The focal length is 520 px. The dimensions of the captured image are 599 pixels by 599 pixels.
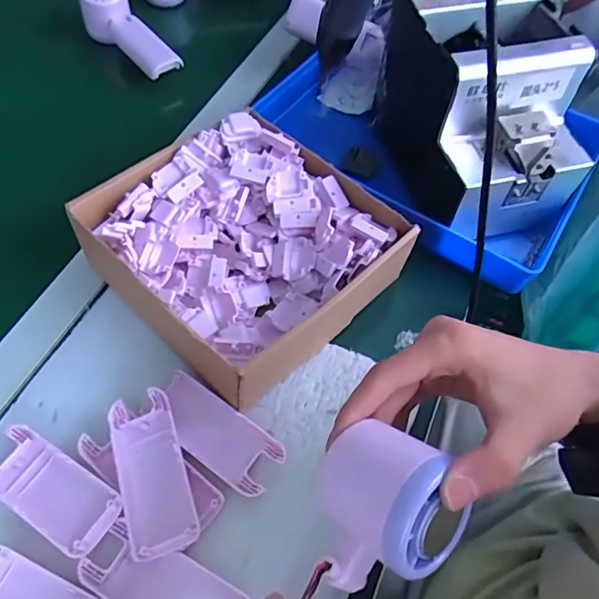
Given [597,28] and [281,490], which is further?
[597,28]

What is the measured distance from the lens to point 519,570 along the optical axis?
0.412 meters

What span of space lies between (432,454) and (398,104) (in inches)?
14.16

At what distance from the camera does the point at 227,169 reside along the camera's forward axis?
0.436 metres

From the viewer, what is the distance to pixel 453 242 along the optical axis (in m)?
0.458

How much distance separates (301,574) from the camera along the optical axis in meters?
0.339

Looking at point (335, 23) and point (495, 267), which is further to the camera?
point (495, 267)

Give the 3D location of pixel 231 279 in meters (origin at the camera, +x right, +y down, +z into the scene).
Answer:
(-0.056, -0.016, 0.424)

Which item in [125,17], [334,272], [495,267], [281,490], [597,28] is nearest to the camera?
[281,490]

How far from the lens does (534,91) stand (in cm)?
42.3

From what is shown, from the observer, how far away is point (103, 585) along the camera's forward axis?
0.317 m

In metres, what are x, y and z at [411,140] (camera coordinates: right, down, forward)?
(0.105, -0.150, 0.485)

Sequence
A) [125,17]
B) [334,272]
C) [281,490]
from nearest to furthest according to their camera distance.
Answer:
1. [281,490]
2. [334,272]
3. [125,17]

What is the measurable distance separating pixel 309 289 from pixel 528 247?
0.751 ft

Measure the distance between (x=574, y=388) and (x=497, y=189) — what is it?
0.671 ft

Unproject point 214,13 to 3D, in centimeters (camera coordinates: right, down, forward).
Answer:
(-11.9, -40.0, 72.3)

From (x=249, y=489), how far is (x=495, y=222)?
31.5 centimetres

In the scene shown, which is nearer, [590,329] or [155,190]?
[155,190]

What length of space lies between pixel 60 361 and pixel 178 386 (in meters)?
0.103

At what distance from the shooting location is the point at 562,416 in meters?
0.264

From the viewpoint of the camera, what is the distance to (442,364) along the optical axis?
0.262 meters

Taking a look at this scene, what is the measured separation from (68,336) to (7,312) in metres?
0.479

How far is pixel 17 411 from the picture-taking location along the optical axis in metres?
0.377
